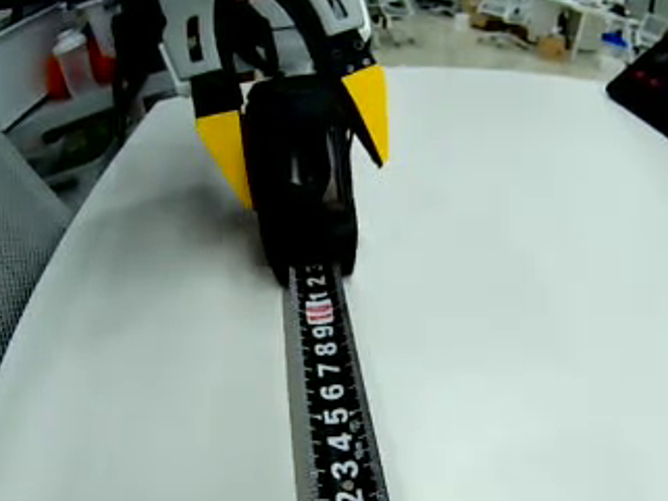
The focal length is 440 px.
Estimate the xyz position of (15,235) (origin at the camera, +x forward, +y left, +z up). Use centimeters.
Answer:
(25.3, 22.4, 1.9)

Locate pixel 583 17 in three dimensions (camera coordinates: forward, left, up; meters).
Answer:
(3.121, -2.168, 2.205)

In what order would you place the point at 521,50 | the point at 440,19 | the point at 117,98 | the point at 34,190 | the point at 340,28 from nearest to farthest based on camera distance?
1. the point at 340,28
2. the point at 34,190
3. the point at 117,98
4. the point at 521,50
5. the point at 440,19

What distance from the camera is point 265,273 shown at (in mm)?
217

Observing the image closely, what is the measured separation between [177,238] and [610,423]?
241 mm

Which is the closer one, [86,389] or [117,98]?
[86,389]

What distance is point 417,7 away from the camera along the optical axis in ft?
12.662

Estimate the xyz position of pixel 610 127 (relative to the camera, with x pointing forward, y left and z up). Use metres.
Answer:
(0.376, -0.278, 0.136)

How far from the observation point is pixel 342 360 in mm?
157

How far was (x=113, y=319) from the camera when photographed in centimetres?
20.0

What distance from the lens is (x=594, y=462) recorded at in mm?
125

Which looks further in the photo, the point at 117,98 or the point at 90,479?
the point at 117,98

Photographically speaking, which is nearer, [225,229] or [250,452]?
[250,452]

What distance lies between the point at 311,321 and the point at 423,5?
14.916 ft

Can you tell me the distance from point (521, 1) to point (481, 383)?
14.212 ft

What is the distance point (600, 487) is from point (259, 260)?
0.614ft

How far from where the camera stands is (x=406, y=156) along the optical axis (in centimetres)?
30.9

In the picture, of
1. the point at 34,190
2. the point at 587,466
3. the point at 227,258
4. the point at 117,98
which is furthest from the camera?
the point at 117,98

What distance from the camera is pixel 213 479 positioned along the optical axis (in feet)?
0.437

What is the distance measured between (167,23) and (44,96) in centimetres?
120.2

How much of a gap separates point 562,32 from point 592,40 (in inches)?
11.67

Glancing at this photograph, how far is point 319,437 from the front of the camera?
13.3 centimetres

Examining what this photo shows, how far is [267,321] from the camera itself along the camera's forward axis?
19.2cm
